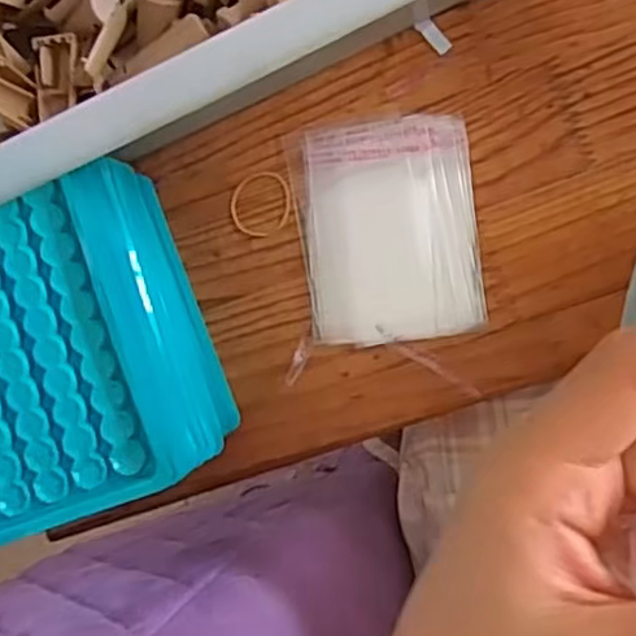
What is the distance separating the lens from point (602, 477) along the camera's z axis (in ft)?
0.522

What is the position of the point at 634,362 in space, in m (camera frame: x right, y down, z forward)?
(0.058, 0.008, 0.144)

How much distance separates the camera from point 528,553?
0.161 m

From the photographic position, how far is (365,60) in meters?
0.377

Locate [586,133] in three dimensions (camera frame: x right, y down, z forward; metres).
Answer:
(0.123, -0.085, 0.354)

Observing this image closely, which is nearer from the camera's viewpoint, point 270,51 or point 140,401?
point 270,51

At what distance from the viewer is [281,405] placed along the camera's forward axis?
397 mm

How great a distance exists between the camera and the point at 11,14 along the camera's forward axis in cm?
36.6

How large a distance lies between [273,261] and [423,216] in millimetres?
78

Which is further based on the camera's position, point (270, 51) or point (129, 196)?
point (129, 196)

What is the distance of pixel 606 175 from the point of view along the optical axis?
0.353 meters

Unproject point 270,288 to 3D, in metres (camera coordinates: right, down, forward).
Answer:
(-0.022, -0.015, 0.397)

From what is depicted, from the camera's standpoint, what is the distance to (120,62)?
36.7cm

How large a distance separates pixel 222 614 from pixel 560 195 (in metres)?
0.226

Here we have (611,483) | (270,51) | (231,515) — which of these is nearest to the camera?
(611,483)

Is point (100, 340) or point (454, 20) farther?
point (454, 20)

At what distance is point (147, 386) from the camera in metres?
0.307

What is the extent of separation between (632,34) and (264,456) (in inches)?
10.37

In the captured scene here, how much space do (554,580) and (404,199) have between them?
23.9cm

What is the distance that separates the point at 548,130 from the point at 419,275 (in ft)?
0.296

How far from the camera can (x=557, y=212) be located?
360 millimetres

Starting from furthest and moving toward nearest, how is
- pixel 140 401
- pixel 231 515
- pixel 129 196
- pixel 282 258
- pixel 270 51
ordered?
pixel 231 515 → pixel 282 258 → pixel 129 196 → pixel 140 401 → pixel 270 51

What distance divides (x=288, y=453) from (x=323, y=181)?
13.2cm
